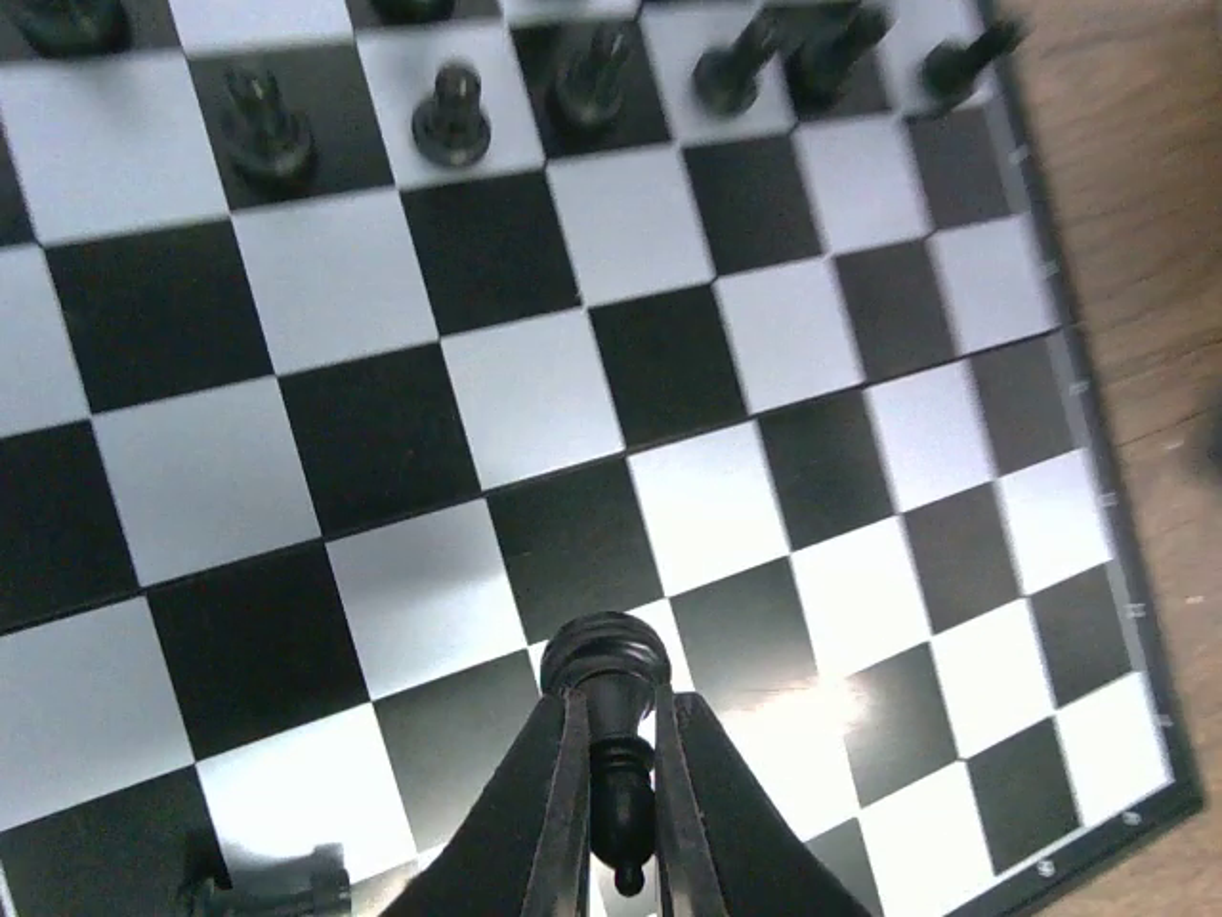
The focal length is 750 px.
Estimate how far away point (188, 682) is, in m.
0.135
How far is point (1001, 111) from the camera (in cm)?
20.0
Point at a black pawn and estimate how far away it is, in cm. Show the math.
Location: (451, 128)
Opposite edges: (413, 114), (485, 114)
Span in pixels = 485 − 413 = 72 px
True span ≈ 1.5 cm
Distance = focal length × true span ÷ span in pixels = 750 × 1.5 ÷ 72 = 15.6 cm
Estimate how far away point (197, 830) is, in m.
0.134
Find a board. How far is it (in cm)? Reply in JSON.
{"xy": [732, 381], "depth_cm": 17.0}
